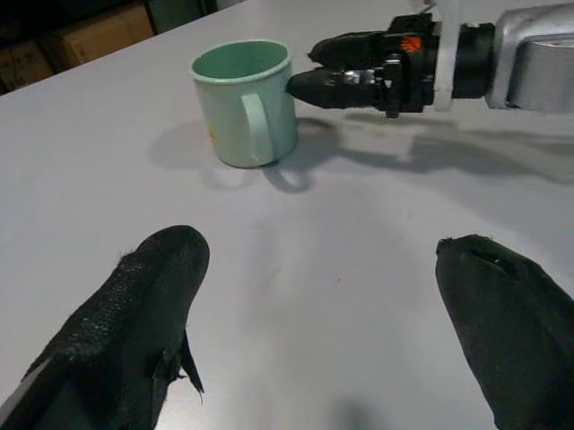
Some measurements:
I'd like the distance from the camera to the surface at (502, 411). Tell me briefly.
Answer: 7.7 centimeters or so.
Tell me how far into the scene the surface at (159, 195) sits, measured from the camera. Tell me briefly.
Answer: About 29.9 centimeters.
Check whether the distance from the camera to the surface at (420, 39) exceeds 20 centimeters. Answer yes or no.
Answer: yes
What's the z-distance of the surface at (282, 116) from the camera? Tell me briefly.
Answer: Depth: 30.4 centimeters.
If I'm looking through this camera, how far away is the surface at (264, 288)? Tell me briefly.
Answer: Depth: 22.5 centimeters.
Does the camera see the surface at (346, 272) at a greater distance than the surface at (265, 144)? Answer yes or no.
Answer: no
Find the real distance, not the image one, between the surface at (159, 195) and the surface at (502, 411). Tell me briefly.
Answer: ~27.5 centimeters
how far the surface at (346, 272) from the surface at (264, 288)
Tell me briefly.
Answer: That's roughly 5.1 centimeters.
